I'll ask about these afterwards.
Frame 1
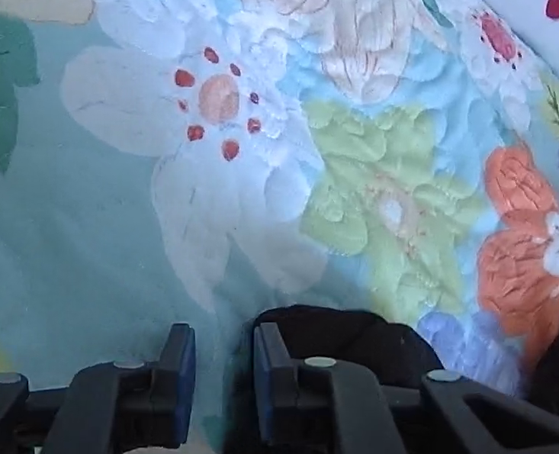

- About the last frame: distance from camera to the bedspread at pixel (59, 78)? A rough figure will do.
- Around 17 centimeters
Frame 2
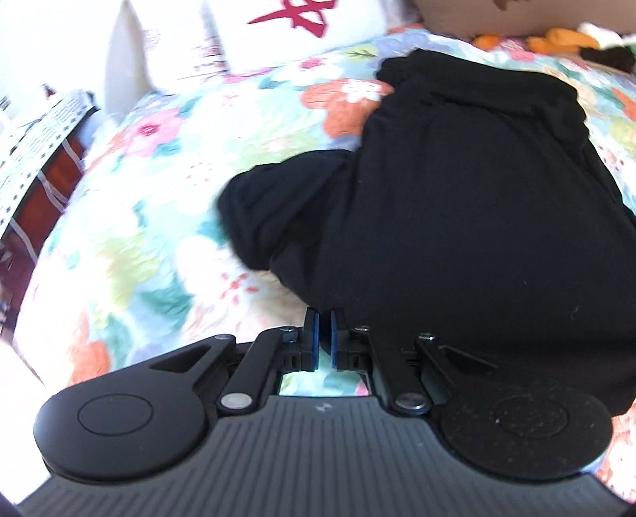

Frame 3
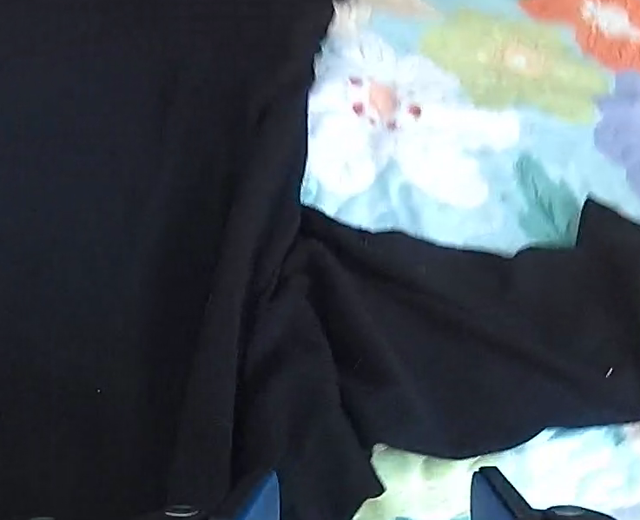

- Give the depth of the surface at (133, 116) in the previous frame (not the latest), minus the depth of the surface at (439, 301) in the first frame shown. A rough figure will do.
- 27 centimeters
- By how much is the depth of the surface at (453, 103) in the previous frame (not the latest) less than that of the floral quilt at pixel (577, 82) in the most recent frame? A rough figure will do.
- 9 centimeters
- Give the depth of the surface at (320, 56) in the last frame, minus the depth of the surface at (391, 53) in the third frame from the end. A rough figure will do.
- 8 centimeters
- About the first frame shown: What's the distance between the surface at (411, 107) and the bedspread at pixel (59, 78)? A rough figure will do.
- Around 20 centimeters
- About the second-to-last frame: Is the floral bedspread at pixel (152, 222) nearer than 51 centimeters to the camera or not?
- Yes
